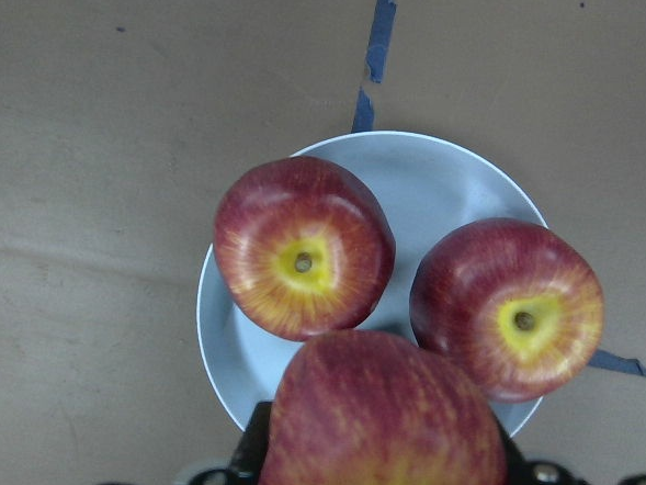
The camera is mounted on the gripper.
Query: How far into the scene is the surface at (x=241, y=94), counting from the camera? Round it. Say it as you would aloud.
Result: ten inches
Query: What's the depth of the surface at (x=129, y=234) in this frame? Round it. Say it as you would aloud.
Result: eleven inches
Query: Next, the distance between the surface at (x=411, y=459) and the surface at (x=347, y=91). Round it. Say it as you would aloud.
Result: seven inches
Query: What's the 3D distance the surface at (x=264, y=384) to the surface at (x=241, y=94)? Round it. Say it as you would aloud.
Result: six inches
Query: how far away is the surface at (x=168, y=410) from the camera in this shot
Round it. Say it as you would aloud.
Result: eleven inches
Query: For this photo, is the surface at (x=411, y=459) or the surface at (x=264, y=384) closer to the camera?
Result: the surface at (x=411, y=459)
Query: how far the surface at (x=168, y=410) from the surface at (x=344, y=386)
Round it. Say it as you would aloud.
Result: eight inches
